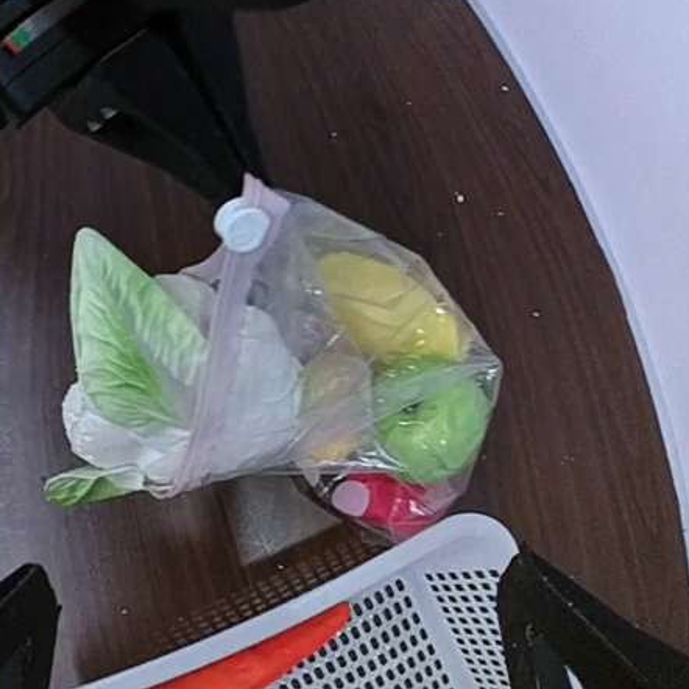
What lateral and vertical jog brings the TCP onto the line toward the basket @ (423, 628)?

Shift it 0.117 metres to the right and 0.278 metres down.

Does the TCP fall short of the basket after 0.1 metres along its heading?

Yep.

